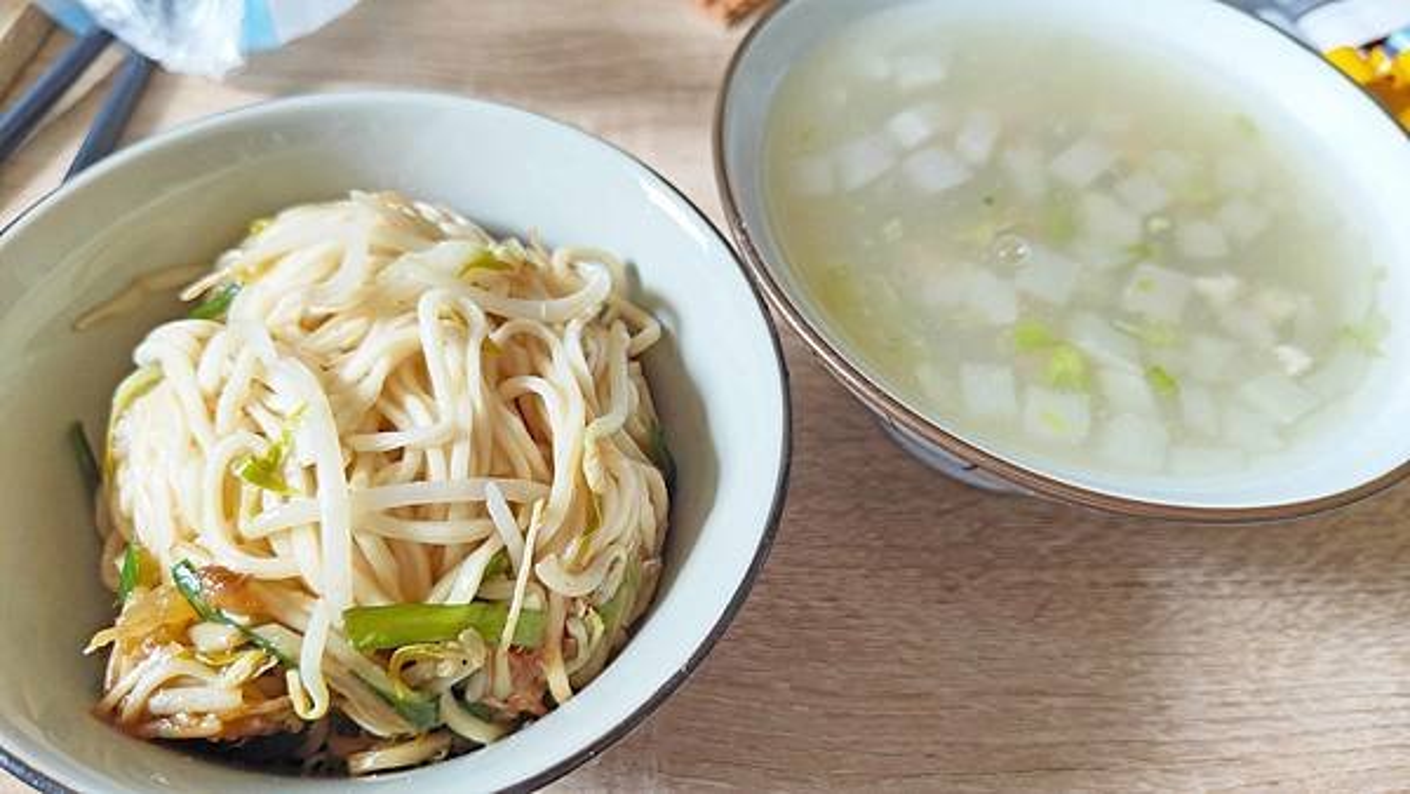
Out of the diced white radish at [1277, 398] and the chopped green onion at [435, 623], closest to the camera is the chopped green onion.
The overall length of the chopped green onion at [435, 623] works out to 3.5 centimetres.
